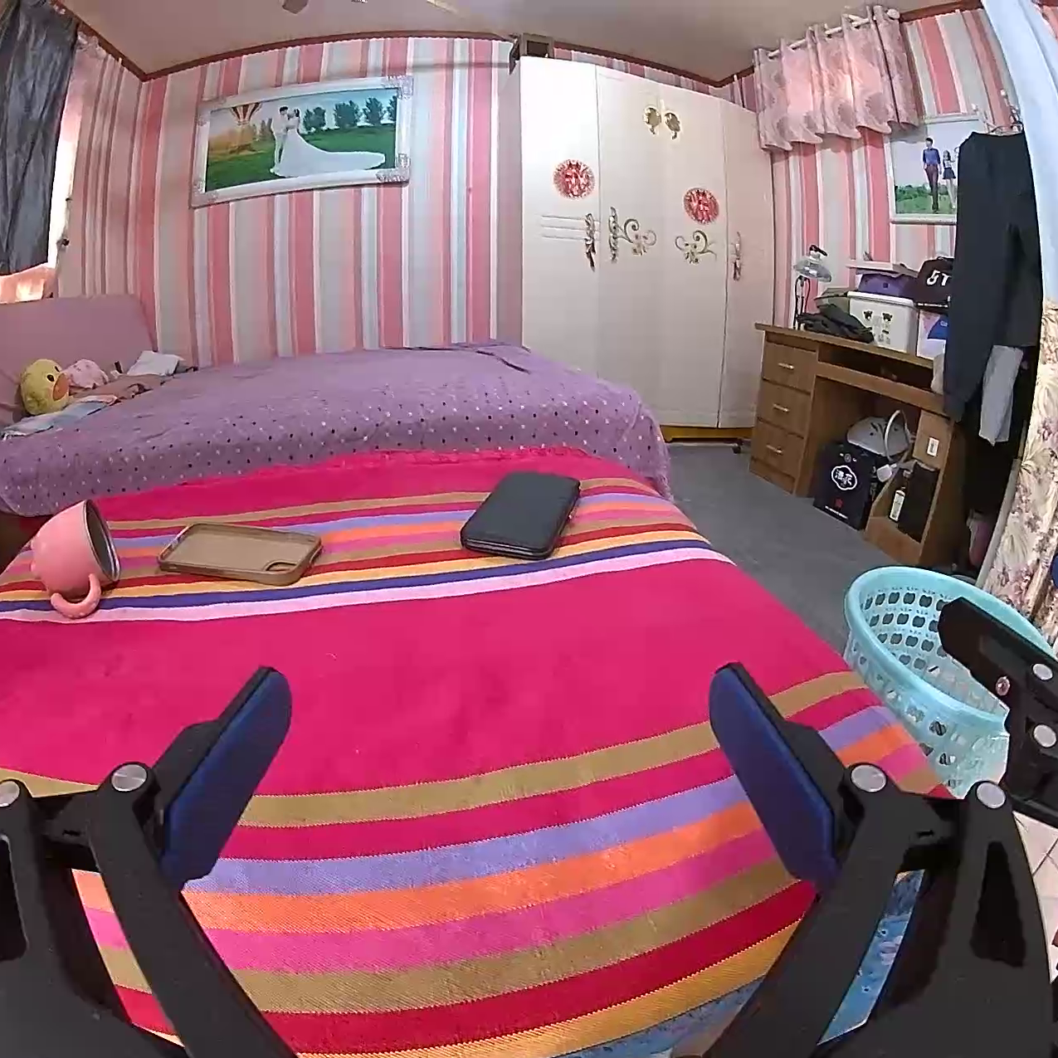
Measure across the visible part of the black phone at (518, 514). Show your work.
True size ≈ 8.4 cm
Edges: (476, 509), (569, 520)
Size in the image = √((569 - 476)² + (520 - 509)²) = 94 px
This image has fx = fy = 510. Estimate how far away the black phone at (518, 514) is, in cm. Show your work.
Depth = focal length × true size / size in the image = 510 × 8.4 / 94 = 45.6 cm
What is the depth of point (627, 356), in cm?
252.8
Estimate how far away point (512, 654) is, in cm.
30.3
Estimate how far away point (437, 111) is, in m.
2.277
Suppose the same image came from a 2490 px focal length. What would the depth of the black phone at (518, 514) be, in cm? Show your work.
Depth = focal length × true size / size in the image = 2490 × 8.4 / 94 = 222.5 cm
